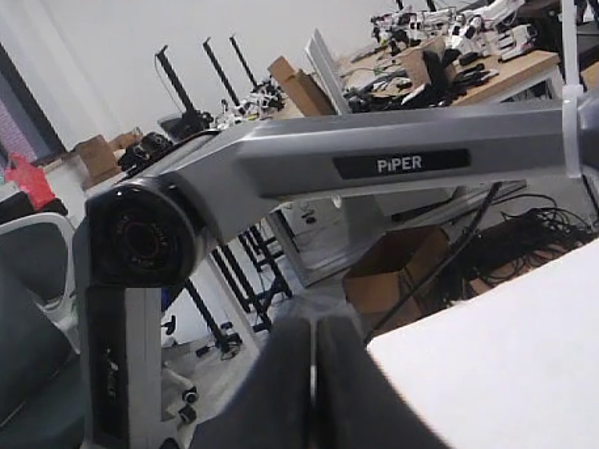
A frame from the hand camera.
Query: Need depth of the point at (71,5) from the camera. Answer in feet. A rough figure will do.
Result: 15
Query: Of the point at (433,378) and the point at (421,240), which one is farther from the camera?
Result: point at (421,240)
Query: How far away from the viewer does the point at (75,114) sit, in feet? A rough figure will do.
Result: 15
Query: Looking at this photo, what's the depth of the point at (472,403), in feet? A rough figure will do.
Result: 2
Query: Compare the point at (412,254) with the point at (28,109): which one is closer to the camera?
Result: point at (412,254)
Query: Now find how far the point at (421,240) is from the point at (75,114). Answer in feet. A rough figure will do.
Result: 11
